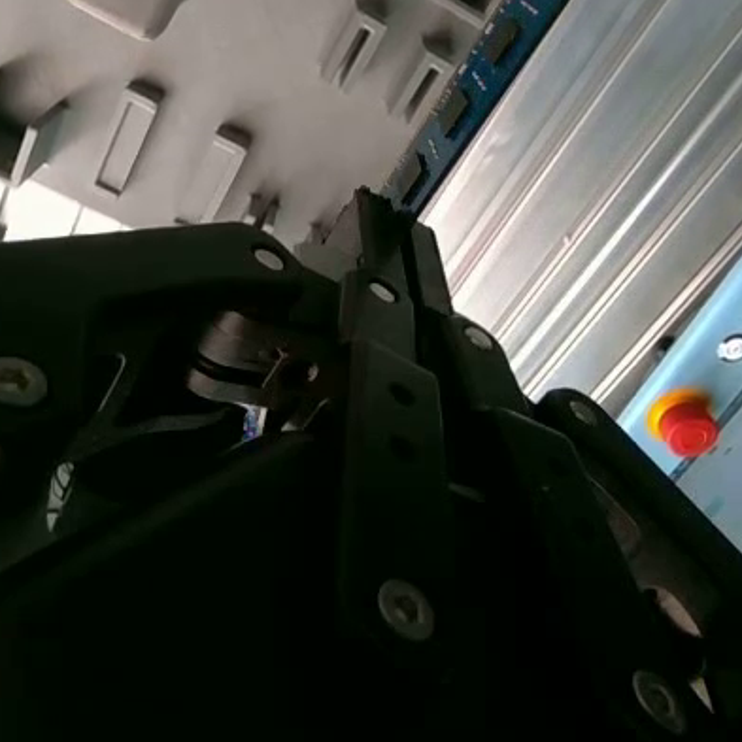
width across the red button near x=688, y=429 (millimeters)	27
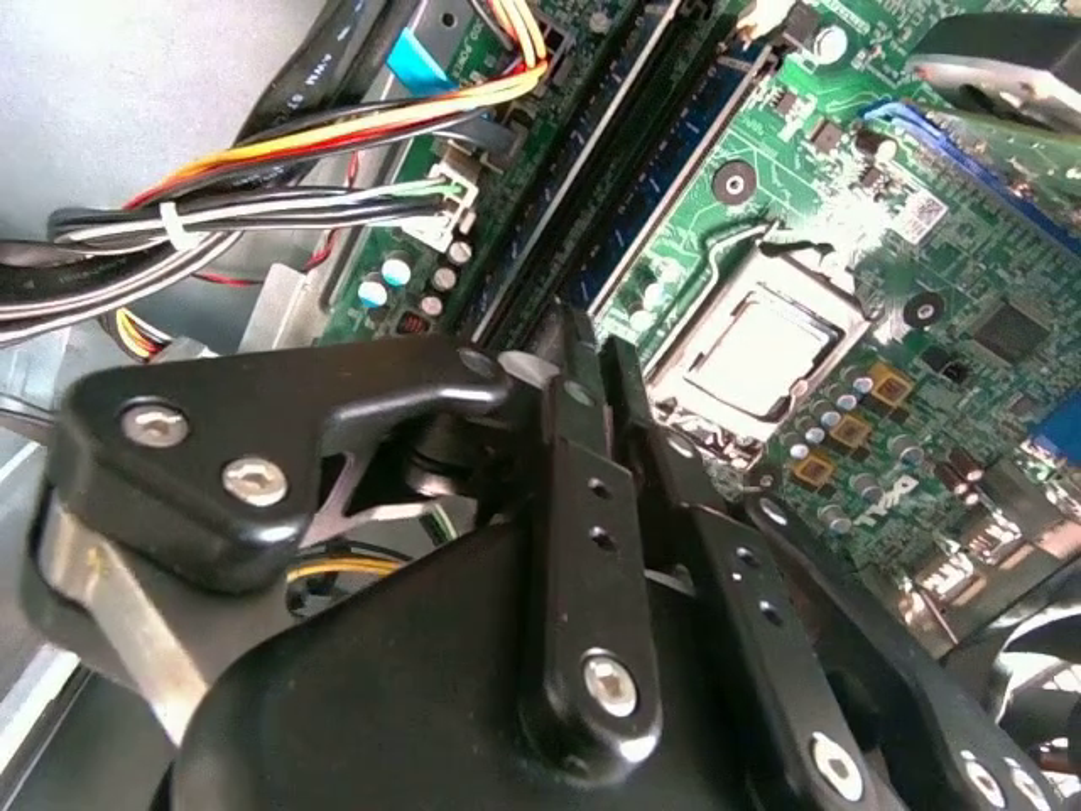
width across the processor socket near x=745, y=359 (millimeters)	59
